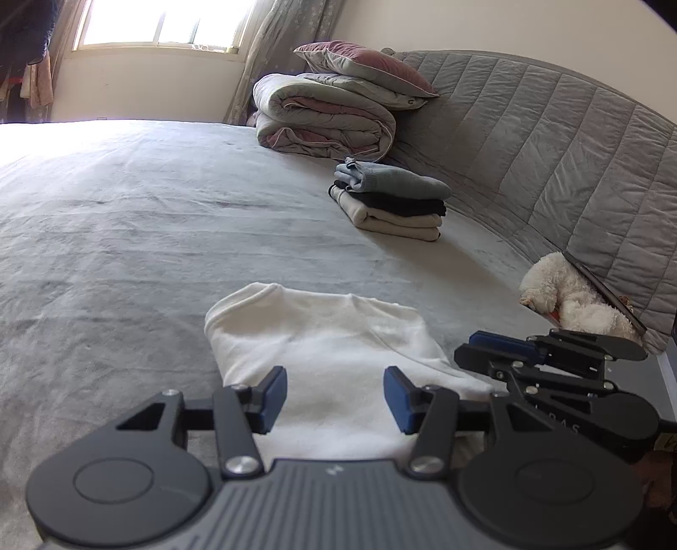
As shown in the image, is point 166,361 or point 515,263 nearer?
point 166,361

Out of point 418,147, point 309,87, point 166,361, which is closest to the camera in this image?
point 166,361

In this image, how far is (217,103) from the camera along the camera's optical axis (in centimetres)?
202.5

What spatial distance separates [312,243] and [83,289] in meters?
0.318

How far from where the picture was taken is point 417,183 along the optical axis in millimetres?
563

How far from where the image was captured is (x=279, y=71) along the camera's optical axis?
1982mm

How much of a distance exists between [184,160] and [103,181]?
249 millimetres

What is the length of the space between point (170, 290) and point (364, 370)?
0.203 m

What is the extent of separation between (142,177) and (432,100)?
113.2 cm

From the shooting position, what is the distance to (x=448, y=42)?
105.0 cm

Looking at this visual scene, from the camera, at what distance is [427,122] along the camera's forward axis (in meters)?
1.086

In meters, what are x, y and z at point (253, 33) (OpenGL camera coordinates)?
(-0.621, 2.043, -1.745)

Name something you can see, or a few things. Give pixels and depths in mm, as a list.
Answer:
- folded white garment [330,351]: 227 mm
- quilted headboard [550,140]: 693 mm
- rolled duvet [326,118]: 998 mm
- bed [148,236]: 350 mm
- white plush toy [567,291]: 511 mm

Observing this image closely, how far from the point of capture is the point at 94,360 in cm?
18.8

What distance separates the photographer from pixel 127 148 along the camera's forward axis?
26.17 inches

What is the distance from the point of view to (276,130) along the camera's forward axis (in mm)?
987

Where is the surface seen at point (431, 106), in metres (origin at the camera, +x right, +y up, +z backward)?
(0.402, 0.781, -1.078)

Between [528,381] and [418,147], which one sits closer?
[528,381]
